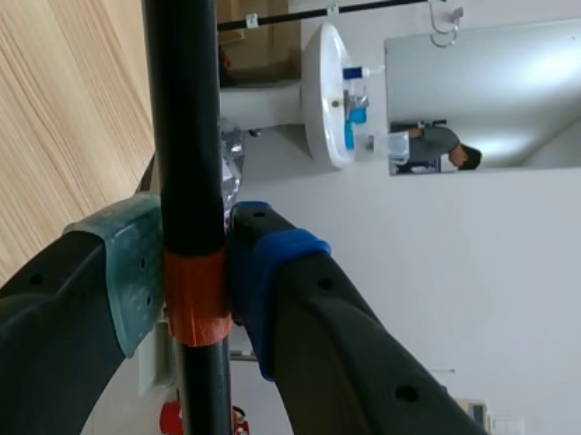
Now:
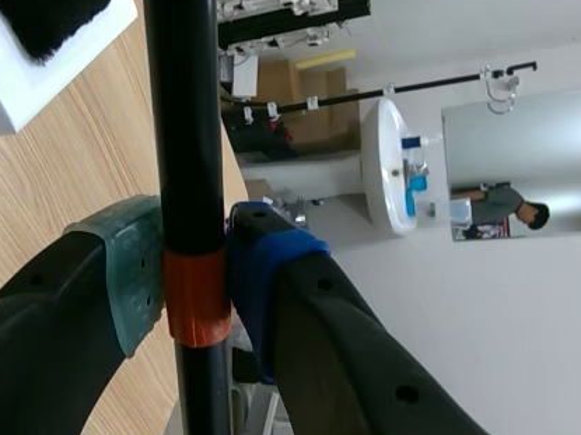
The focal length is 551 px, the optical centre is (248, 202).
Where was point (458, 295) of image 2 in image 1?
[392, 229]
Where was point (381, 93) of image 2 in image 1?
[325, 12]
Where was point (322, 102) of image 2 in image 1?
[262, 21]
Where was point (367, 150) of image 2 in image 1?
[307, 79]
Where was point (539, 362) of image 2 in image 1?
[466, 294]
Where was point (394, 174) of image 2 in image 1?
[334, 105]
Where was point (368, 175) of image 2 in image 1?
[308, 106]
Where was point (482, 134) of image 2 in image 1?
[424, 67]
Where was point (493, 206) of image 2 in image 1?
[428, 146]
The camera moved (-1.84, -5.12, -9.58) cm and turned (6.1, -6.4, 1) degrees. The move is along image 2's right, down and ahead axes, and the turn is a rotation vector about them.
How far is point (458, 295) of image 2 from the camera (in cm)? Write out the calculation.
Match in image 1: (392, 229)
Lens distortion: small
Without the rotation = (392, 229) rotated by (-6.1, 6.4, -1) degrees = (463, 287)
Disparity in y = 287 - 295 = -8 px, too small to triangulate
Depth ~ 231.1 cm
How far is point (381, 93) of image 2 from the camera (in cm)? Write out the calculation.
Match in image 1: (325, 12)
Lens distortion: small
Without the rotation = (325, 12) rotated by (-6.1, 6.4, -1) degrees = (383, 70)
Disparity in y = 70 - 93 = -23 px
Pixels from centre = 70 - 202 = -132 px
Depth = (focal length * move down - pixels from centre * move ahead) / disparity = (551 * (-5.12) - (-132) * (-9.58)) / (-23) = (-2821.12 - 1264.56) / (-23) = -4085.68 / (-23) = 177.6 cm
